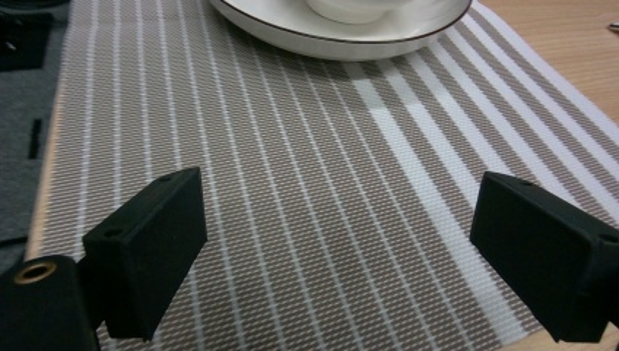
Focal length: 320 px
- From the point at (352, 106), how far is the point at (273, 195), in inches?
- 2.8 in
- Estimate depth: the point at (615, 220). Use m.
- 0.152 m
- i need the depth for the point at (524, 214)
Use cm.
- 7.7 cm
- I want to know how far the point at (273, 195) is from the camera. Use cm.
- 13.9 cm
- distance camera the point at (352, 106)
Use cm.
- 17.6 cm
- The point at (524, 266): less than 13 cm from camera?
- yes
